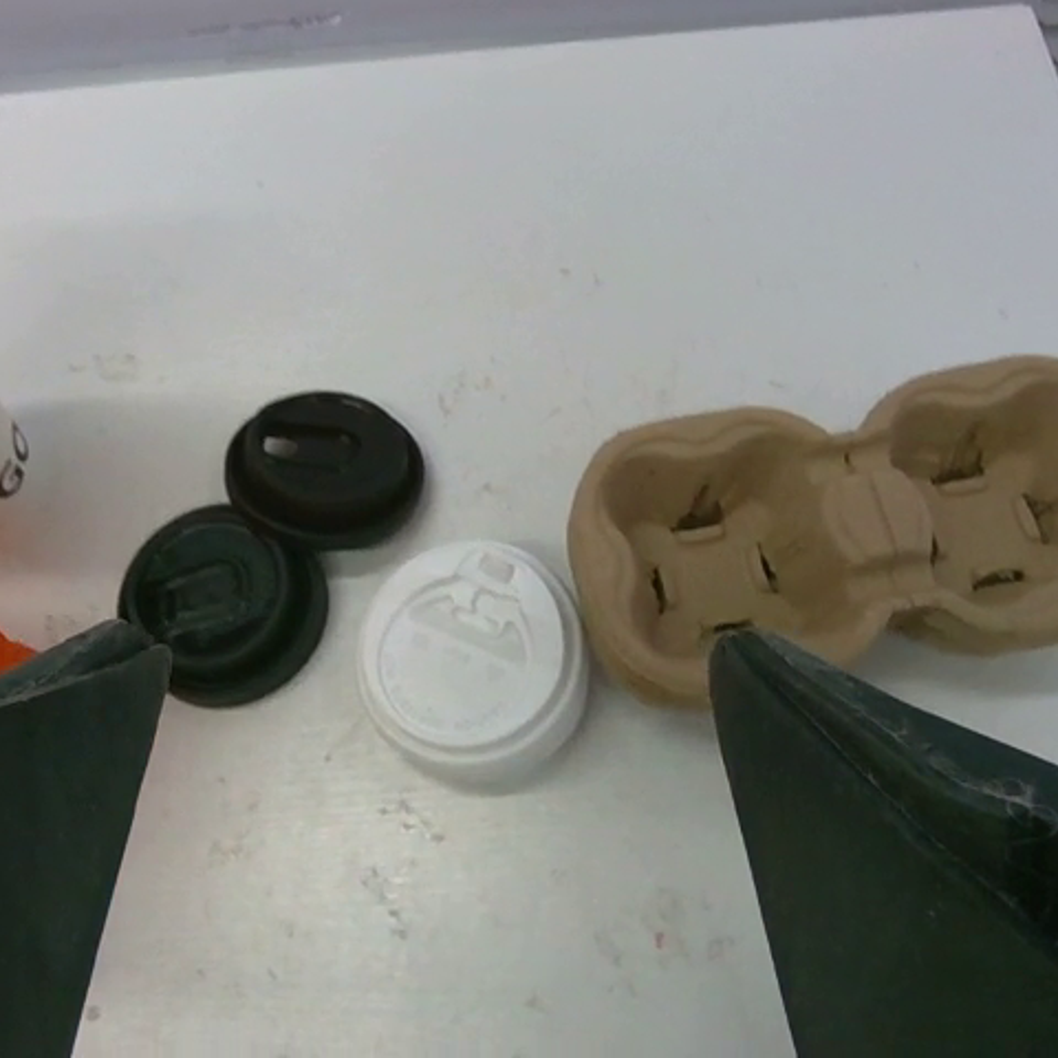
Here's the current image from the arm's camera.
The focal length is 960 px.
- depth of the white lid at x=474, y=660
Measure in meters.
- Around 0.357 meters
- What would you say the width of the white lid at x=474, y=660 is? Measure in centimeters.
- Around 8.4 centimeters
